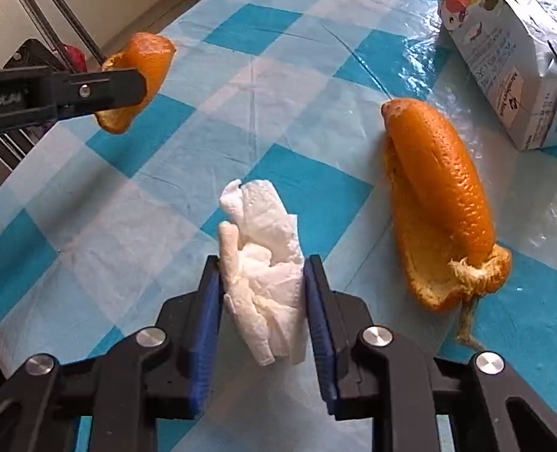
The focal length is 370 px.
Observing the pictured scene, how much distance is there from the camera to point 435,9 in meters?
0.210

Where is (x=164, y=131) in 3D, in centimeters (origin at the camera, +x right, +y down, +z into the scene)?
(-6.6, -5.3, 20.0)

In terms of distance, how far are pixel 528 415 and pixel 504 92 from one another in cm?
14.1

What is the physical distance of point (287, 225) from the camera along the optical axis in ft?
0.399

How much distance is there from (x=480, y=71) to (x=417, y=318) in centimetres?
12.6

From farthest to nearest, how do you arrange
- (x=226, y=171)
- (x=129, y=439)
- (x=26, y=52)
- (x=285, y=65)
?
(x=26, y=52), (x=285, y=65), (x=226, y=171), (x=129, y=439)

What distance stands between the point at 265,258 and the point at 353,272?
0.130ft

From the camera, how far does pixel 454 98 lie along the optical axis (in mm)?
169

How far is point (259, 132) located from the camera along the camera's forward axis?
0.184 m

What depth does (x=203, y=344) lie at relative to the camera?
8.0 centimetres

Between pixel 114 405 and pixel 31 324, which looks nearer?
pixel 114 405

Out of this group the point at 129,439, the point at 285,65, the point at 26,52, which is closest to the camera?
the point at 129,439

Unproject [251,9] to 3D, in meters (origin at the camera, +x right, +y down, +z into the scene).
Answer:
(-0.020, -0.167, 0.252)

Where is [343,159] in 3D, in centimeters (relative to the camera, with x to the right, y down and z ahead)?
(3.0, -3.0, 16.5)

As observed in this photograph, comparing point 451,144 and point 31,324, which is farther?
point 31,324

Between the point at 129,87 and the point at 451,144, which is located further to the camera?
the point at 129,87

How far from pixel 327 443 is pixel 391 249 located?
7.6 cm

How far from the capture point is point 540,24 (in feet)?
0.405

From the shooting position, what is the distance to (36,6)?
503mm

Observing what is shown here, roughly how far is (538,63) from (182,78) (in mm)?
206

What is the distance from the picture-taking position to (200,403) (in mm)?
71

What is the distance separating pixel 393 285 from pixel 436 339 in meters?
0.027

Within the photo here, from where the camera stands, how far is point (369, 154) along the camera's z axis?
0.163 m
